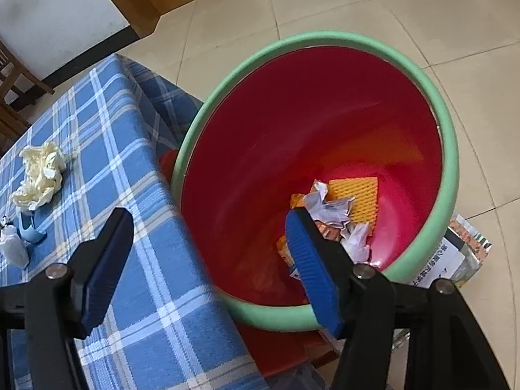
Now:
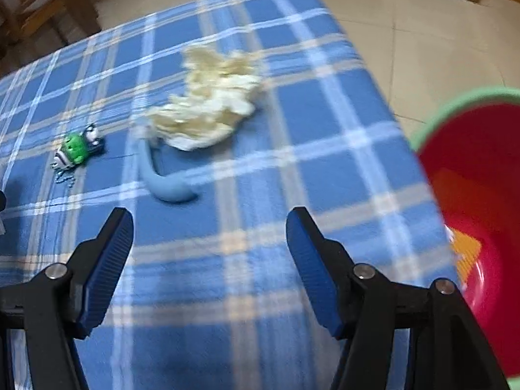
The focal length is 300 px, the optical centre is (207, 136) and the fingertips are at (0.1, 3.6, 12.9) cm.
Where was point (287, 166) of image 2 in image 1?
[81, 197]
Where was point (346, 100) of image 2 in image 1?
[113, 140]
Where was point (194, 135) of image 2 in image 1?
[36, 200]
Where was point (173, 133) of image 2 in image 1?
[28, 203]
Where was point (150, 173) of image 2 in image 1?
[25, 230]
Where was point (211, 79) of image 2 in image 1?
[36, 164]
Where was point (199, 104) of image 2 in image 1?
[32, 181]
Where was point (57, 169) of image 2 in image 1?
out of view
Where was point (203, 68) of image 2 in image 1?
[33, 160]
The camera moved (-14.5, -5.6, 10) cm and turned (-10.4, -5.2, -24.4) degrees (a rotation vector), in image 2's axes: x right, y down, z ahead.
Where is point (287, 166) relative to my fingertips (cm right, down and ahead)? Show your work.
In image 1: (81, 197)
Lens distortion: too large to triangulate
Estimated depth ~ 17.3 cm
Right of the camera = (x - centre x) * depth / focal length = (287 - 207) * 17.3 / 300 = 4.6 cm
Down from the camera = (y - centre y) * depth / focal length = (166 - 136) * 17.3 / 300 = 1.7 cm
From the fingertips = (right, down, depth) - fingertips = (4.6, 1.7, 17.3) - (0.1, 3.6, 12.9) = (4.5, -1.9, 4.4) cm
Is that point where the fingertips would close? no
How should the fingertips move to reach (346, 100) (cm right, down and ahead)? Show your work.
In image 1: (113, 140)
Lens distortion: too large to triangulate
Estimated depth ~ 19.0 cm
Right of the camera ~ 9.5 cm
Down from the camera ~ -2.4 cm
From the fingertips = (right, down, depth) - fingertips = (9.5, -2.4, 19.0) - (0.1, 3.6, 12.9) = (9.4, -6.0, 6.1) cm
Is that point where the fingertips would close? no
